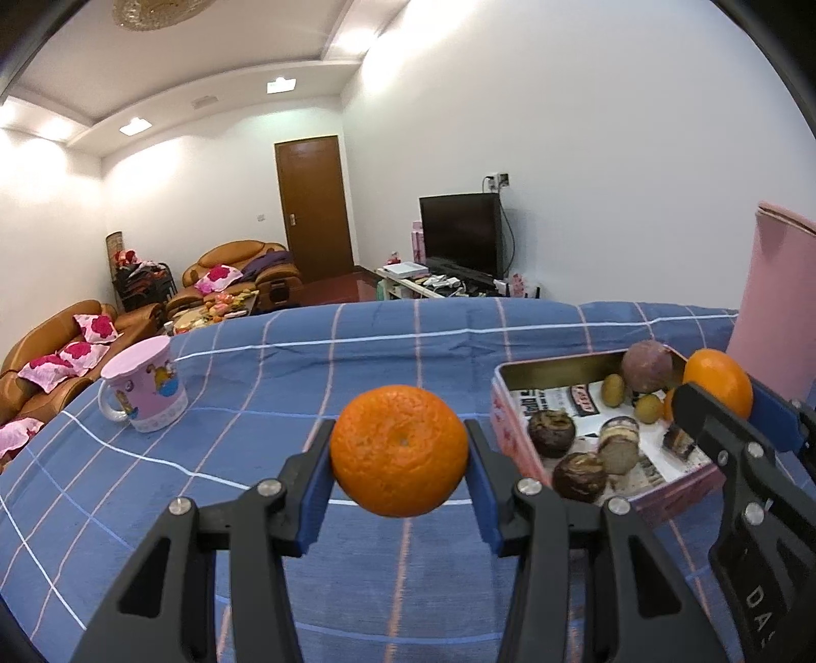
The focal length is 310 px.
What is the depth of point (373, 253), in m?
3.721
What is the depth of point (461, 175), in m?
1.733
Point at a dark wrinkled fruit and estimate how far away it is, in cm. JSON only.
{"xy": [551, 429], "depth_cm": 19.9}
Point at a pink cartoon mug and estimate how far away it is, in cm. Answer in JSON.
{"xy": [143, 376], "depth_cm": 24.6}
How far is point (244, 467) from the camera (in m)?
0.220
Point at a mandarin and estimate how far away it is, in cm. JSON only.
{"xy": [398, 447], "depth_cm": 8.9}
